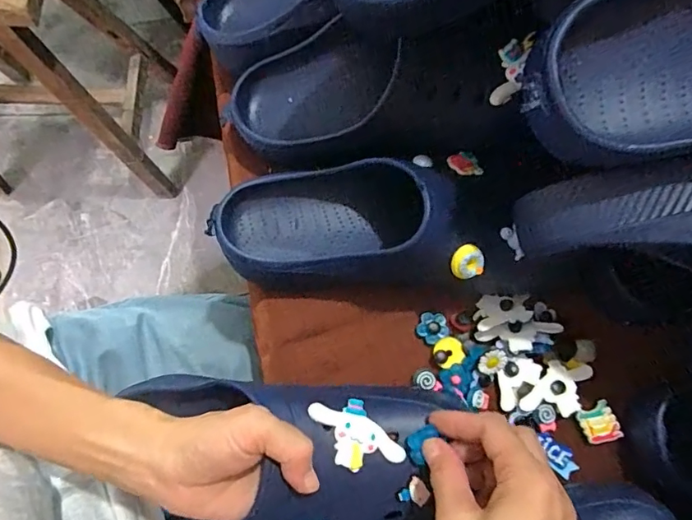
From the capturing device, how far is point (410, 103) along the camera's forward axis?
36.5 centimetres

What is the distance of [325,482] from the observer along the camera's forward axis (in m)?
0.299

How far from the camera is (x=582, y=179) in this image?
0.917 feet

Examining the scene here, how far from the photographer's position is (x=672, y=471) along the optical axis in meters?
0.345

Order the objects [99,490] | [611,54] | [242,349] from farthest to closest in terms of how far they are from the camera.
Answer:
[242,349] → [99,490] → [611,54]

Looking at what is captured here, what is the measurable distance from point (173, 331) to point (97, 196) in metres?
0.782

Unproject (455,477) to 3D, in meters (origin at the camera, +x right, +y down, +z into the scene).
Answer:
(0.060, 0.119, 0.273)

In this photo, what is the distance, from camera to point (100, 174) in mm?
1152

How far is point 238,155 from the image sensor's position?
428 millimetres

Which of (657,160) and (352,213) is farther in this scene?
(352,213)

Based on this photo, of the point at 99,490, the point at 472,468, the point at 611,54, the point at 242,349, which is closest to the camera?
the point at 611,54

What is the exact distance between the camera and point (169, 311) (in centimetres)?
51.6

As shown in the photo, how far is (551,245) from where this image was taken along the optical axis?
294mm

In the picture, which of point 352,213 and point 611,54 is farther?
point 352,213

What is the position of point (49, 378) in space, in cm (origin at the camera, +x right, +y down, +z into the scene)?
(-18.3, 7.3, 30.7)

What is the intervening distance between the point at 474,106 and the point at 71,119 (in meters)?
1.128

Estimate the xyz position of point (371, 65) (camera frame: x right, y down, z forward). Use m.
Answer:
(0.020, -0.153, 0.392)

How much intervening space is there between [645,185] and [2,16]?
777 millimetres

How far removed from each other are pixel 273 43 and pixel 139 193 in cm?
84.6

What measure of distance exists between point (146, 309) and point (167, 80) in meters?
0.736

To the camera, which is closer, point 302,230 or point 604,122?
point 604,122

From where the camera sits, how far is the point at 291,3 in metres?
0.384

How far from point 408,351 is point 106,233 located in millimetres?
927
